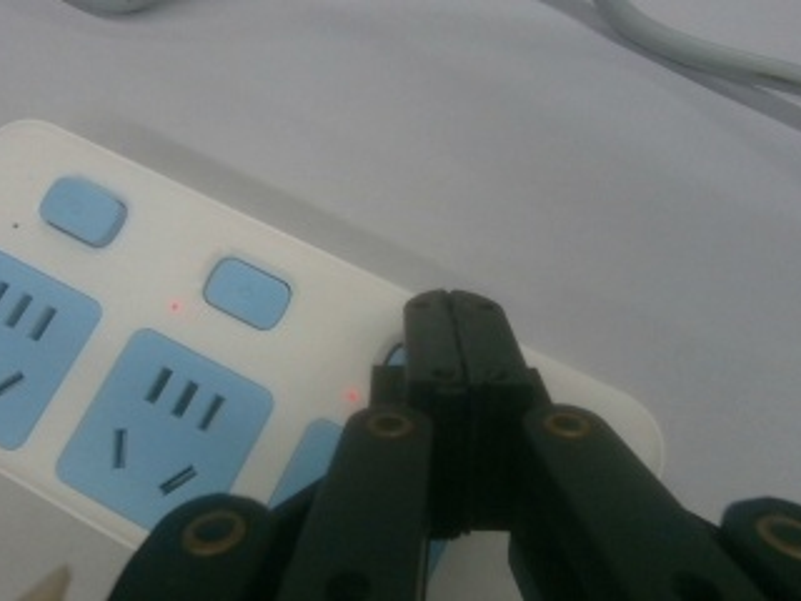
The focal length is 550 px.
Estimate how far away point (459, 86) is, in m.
0.16
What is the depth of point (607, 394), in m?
0.11
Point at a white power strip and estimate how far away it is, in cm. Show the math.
Location: (118, 331)
Endpoints: (49, 499), (195, 194)
Apparent size = √((195 − 49)² + (499 − 194)²) = 338 px
Physical size ≈ 6.9 cm
Distance from the camera = focal length × physical size ÷ apparent size = 550 × 6.9 ÷ 338 = 11.2 cm
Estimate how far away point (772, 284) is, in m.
0.14
